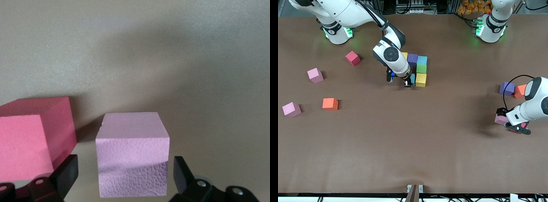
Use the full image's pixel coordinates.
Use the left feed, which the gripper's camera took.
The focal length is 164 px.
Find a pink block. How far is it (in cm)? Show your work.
Position in the image: (132, 153)
Endpoints: (96, 155), (169, 154)
Size in pixels = √((169 − 96)² + (155 − 154)²) = 73 px
True size ≈ 6.0 cm
Distance = focal length × true size / size in pixels = 164 × 6.0 / 73 = 13.5 cm
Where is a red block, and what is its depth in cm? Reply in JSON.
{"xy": [34, 139], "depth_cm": 13.1}
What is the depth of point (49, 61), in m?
0.17
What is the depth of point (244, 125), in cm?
20.0
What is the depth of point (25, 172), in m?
0.14
